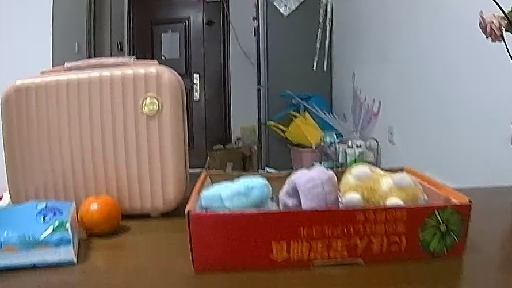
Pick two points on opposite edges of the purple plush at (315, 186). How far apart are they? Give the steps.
Real span ≈ 7.2 cm
Endpoints: (282, 188), (338, 186)
Span in pixels = √((338 - 282)² + (188 - 186)²) = 56 px
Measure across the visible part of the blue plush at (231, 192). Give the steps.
Real span ≈ 8.3 cm
Endpoints: (200, 194), (271, 190)
Span in pixels = √((271 - 200)² + (194 - 190)²) = 71 px
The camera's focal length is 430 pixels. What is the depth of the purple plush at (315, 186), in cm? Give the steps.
Depth = focal length × real span / span in pixels = 430 × 7.2 / 56 = 55.3 cm
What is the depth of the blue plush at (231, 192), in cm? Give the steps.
Depth = focal length × real span / span in pixels = 430 × 8.3 / 71 = 50.3 cm
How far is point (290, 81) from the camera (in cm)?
320.6
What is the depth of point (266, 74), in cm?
317.7
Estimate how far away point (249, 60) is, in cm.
482.7
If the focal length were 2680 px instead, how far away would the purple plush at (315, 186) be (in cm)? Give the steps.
Depth = focal length × real span / span in pixels = 2680 × 7.2 / 56 = 344.6 cm
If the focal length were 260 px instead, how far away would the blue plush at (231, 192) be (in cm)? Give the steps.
Depth = focal length × real span / span in pixels = 260 × 8.3 / 71 = 30.4 cm
